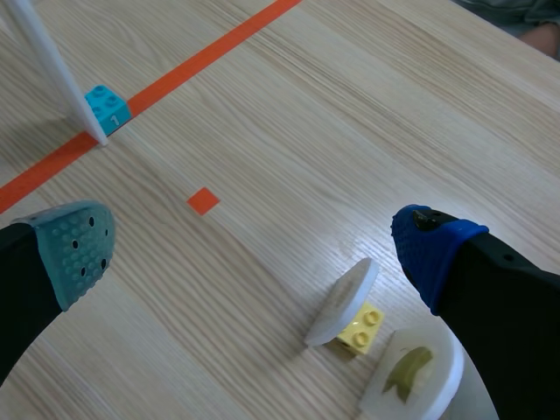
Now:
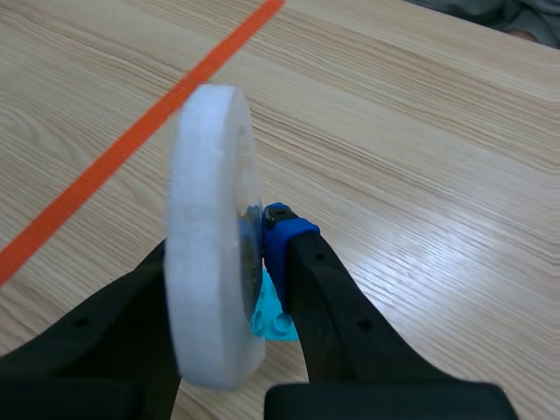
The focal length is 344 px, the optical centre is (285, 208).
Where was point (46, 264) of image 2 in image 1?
[136, 132]
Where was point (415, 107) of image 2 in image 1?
[422, 76]
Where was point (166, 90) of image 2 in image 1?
[233, 26]
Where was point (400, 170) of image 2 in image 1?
[399, 119]
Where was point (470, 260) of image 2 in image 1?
[433, 187]
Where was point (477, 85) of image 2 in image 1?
[475, 70]
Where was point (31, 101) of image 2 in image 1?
[128, 14]
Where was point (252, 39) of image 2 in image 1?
[308, 1]
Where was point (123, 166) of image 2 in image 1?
[196, 76]
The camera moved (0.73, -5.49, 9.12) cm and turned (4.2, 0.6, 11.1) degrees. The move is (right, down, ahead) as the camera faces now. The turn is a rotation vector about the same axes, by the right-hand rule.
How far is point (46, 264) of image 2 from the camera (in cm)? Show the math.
Same point in image 1: (136, 132)
Lens distortion: small
Without the rotation = (136, 132) rotated by (-4.2, -0.6, -11.1) degrees = (124, 188)
Shift in x = 124 - 46 = 78 px
Pixels from centre = 124 - 285 = -161 px
Depth = (focal length * move right - pixels from centre * move ahead) / shift = (344 * 0.73 - (-161) * 9.12) / 78 = (251.12 - (-1468.32)) / 78 = 1719.44 / 78 = 22.0 cm
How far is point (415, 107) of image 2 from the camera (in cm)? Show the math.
Same point in image 1: (422, 76)
Lens distortion: small
Without the rotation = (422, 76) rotated by (-4.2, -0.6, -11.1) degrees = (390, 82)
Shift in x = 390 - 415 = -25 px
Pixels from centre = 390 - 285 = 105 px
Depth = (focal length * move right - pixels from centre * move ahead) / shift = (344 * 0.73 - 105 * 9.12) / (-25) = (251.12 - 957.6) / (-25) = -706.48 / (-25) = 28.3 cm
